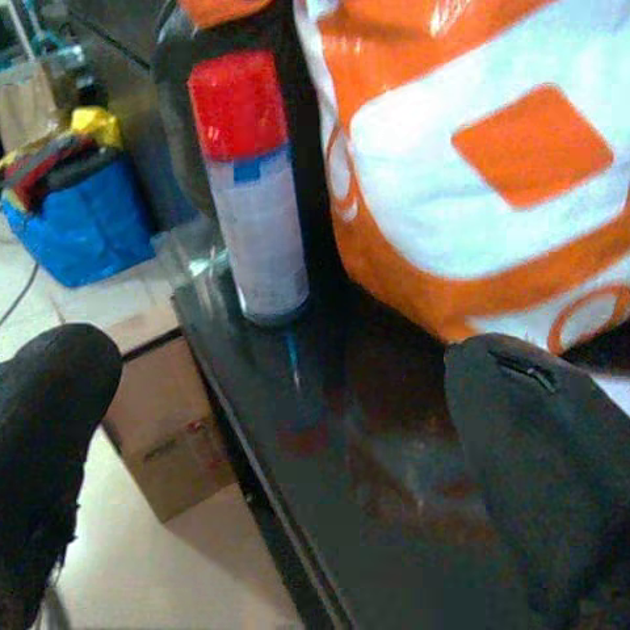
> Let me know the depth of the spray can. Report lengths in centimeters. Roughly is fine.
35
> Estimate the physical length of the spray can from the picture. Report lengths in centimeters. Roughly is fine.
19
> Please work out how wide the spray can is. Report lengths in centimeters. Roughly is fine.
6
